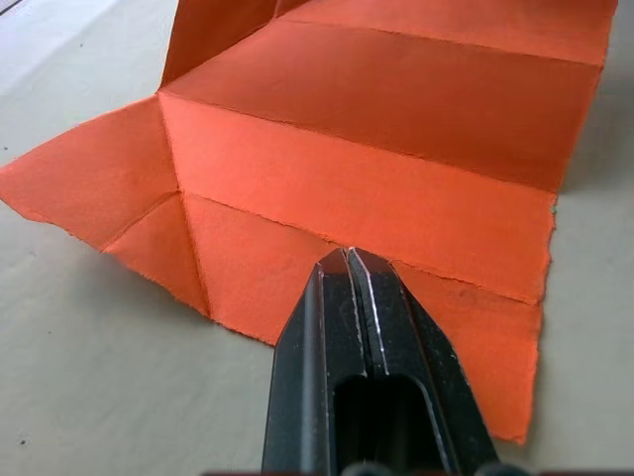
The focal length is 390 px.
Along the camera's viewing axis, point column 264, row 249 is 11 centimetres out.
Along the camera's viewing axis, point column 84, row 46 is 19 centimetres out.
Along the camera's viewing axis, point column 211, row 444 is 8 centimetres out.
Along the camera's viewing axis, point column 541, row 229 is 11 centimetres out.
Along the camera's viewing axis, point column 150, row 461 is 8 centimetres out.
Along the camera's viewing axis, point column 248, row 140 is 13 centimetres out.
